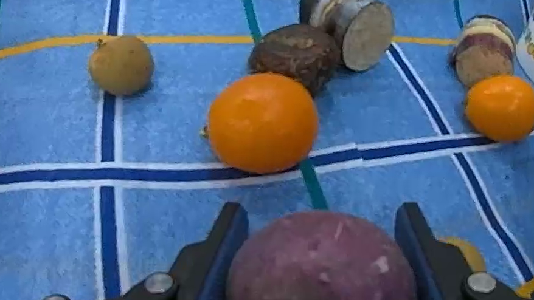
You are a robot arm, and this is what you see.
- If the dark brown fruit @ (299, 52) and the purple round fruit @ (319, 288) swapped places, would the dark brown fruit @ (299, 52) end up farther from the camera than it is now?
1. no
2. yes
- 1
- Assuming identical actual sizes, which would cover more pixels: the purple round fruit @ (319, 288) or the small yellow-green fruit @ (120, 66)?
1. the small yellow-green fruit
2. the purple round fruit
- 2
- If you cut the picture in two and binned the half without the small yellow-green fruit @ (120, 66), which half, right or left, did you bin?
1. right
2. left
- 1
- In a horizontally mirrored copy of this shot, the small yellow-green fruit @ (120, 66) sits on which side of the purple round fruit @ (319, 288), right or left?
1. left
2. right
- 2
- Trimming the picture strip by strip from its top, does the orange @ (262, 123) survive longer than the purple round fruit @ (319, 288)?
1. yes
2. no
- 2
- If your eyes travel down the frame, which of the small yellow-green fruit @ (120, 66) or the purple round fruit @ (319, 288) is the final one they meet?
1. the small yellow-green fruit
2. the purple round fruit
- 2
